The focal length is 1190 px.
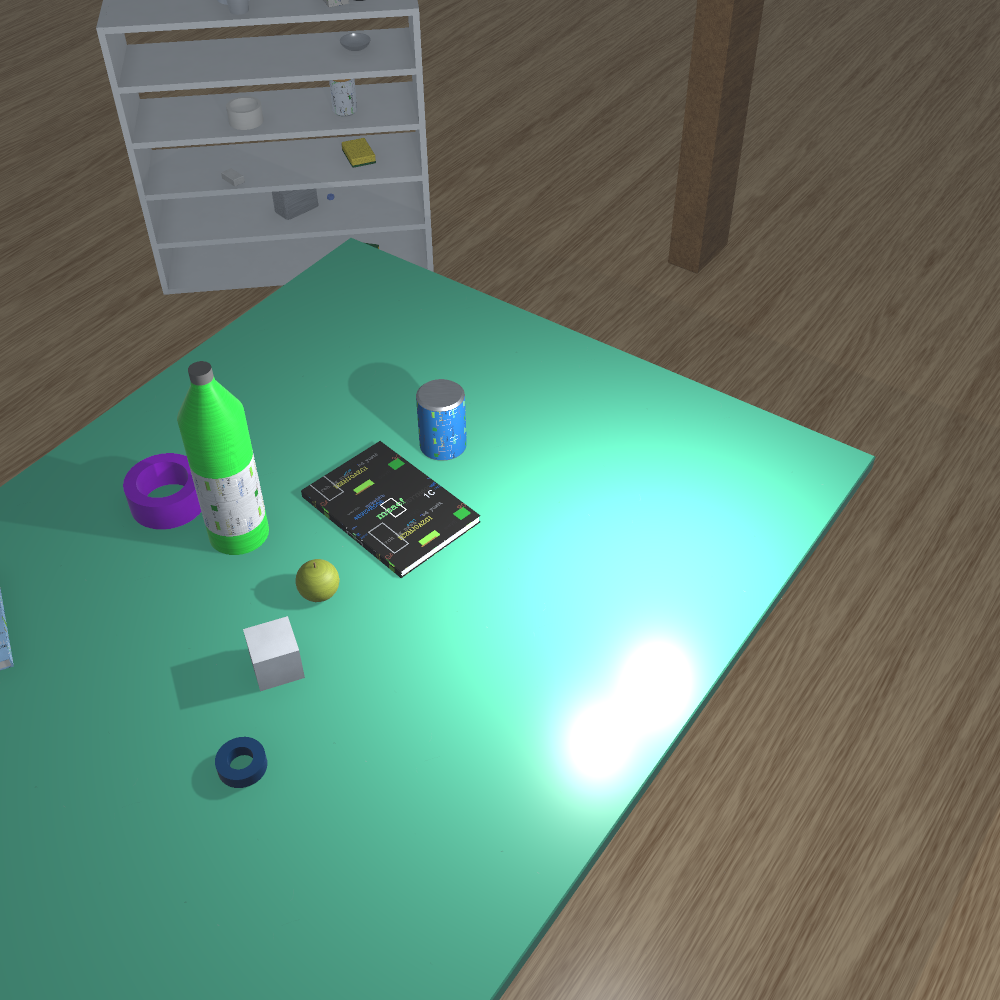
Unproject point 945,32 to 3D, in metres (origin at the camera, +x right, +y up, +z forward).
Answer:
(1.730, 1.815, 4.637)

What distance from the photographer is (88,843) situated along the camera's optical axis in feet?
4.62

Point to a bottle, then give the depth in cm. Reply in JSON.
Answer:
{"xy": [222, 464], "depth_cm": 160.0}

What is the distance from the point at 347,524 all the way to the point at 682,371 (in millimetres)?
1672

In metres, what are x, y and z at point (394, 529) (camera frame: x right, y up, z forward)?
(-0.154, -0.043, 1.741)

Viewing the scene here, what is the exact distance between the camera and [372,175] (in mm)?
3303

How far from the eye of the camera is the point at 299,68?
3.08 meters

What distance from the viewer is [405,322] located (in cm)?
211.0

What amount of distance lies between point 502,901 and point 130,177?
3223 mm

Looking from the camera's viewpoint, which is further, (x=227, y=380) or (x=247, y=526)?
(x=227, y=380)

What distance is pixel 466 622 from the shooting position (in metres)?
1.64

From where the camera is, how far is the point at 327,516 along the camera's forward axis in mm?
1775

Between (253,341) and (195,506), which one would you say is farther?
(253,341)

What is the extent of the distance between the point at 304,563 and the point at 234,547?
0.422 feet

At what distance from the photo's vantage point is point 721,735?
2409 millimetres

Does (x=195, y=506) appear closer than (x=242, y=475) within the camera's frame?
No

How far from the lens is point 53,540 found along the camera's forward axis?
5.740 ft

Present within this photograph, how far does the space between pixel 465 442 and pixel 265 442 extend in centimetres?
31.9
